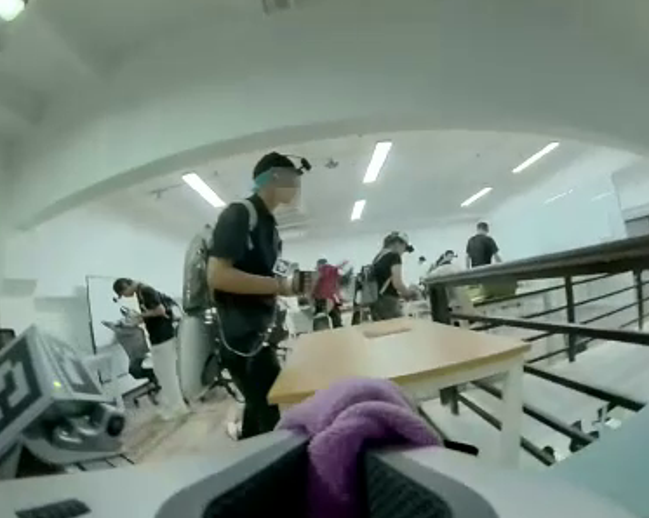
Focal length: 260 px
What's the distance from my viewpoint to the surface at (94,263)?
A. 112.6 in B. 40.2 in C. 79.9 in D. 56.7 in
A
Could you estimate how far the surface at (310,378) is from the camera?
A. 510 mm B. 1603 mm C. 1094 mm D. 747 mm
D
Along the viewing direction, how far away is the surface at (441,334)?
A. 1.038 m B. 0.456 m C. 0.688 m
A
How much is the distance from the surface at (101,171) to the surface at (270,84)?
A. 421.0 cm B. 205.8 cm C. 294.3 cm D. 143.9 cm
D
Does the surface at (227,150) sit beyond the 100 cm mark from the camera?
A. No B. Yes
B
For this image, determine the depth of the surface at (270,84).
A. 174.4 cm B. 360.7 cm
A
